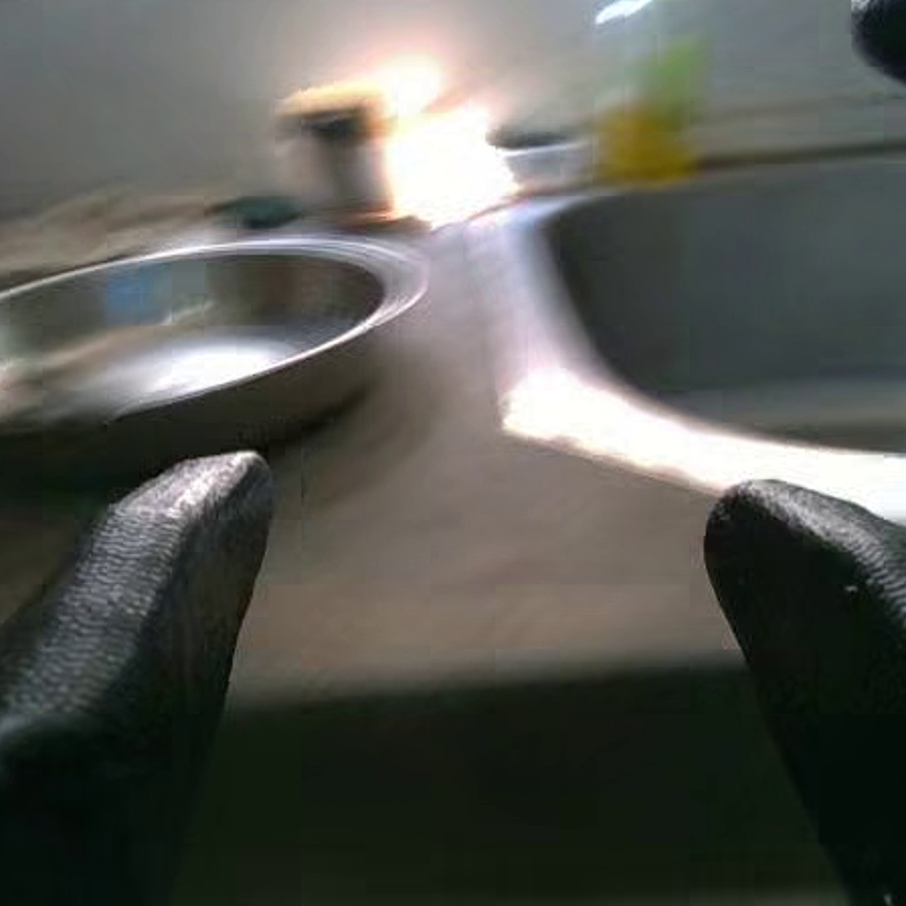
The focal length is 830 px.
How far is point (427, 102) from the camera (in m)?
0.641
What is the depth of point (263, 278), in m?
0.361
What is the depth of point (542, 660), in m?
0.159
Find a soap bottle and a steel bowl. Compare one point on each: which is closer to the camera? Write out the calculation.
Soap bottle: pixel (648, 43), depth: about 56.0 cm
Steel bowl: pixel (140, 363), depth: about 33.6 cm
Compare the depths: 33.6 < 56.0
Closer: steel bowl
